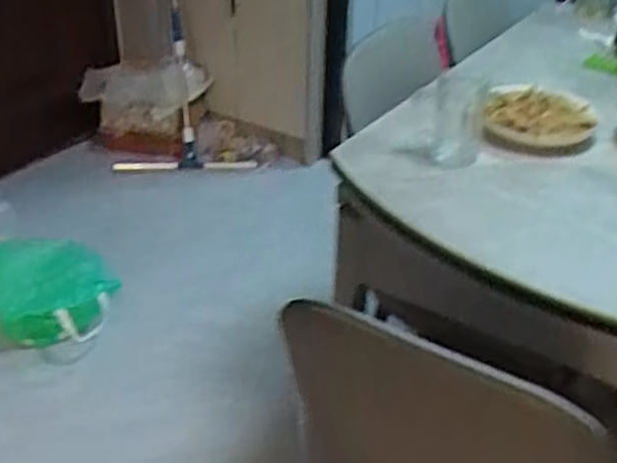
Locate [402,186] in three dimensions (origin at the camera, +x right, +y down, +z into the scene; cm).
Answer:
(13.3, -6.4, 108.5)

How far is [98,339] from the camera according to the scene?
1841mm

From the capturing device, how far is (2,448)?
1670 millimetres

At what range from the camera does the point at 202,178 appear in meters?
2.608

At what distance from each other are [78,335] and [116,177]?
2.602ft

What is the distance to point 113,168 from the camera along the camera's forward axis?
8.343 ft

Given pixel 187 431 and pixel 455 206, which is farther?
pixel 187 431

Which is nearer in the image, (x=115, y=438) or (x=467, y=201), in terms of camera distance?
(x=467, y=201)

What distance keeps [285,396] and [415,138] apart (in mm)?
847

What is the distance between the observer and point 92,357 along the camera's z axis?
1.823 meters

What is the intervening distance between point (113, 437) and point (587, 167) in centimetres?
116.5

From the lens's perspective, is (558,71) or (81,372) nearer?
(558,71)

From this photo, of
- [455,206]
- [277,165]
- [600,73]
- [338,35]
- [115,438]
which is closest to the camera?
[455,206]

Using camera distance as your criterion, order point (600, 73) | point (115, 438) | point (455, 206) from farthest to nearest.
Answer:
point (115, 438) > point (600, 73) > point (455, 206)

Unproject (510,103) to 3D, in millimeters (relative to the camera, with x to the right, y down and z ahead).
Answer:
(335, -213, 1257)

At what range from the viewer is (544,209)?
1.045 meters

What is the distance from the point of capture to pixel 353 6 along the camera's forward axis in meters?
2.748

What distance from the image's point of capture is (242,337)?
6.326ft

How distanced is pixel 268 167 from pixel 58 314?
39.31 inches

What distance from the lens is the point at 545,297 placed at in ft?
2.849

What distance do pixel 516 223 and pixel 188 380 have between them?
1.034 meters

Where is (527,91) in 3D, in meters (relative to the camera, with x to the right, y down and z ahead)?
(0.364, -0.233, 1.259)

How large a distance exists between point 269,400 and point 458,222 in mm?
901
